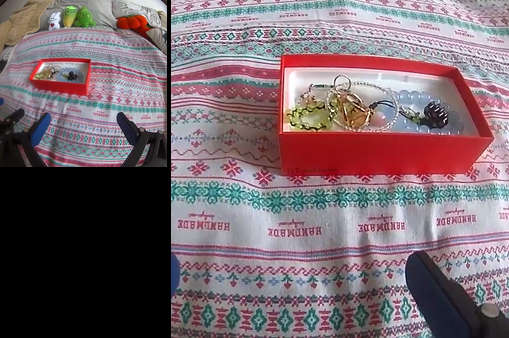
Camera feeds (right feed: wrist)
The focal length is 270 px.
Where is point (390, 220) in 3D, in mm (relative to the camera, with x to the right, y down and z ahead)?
(41, 40, 209)

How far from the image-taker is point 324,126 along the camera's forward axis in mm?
205

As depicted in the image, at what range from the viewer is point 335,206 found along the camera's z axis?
0.675 ft

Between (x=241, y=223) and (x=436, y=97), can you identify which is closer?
(x=241, y=223)

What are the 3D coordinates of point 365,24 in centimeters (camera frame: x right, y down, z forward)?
(4.3, -20.3, 34.4)

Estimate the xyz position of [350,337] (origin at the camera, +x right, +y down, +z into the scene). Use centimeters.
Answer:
(1.2, 11.2, 15.6)

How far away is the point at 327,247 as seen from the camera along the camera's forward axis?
7.56 inches

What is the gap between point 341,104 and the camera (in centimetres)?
21.2

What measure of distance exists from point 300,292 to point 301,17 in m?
0.340

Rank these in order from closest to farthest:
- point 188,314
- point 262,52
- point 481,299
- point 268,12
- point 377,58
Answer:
1. point 188,314
2. point 481,299
3. point 377,58
4. point 262,52
5. point 268,12

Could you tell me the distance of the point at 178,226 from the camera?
0.168m

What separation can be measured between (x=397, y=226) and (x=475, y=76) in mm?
247

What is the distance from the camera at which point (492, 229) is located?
0.216 metres

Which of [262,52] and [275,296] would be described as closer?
[275,296]

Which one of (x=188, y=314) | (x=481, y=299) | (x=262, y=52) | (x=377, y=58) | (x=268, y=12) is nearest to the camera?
(x=188, y=314)

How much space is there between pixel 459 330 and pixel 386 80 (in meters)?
0.215

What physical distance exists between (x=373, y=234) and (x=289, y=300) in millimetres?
81

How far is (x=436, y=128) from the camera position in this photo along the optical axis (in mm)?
216

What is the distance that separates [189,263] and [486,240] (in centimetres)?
24.3

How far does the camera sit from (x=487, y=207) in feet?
0.737

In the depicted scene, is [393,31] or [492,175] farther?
[393,31]

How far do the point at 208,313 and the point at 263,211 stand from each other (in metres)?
0.086

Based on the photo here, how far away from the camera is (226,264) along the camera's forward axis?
6.52 inches
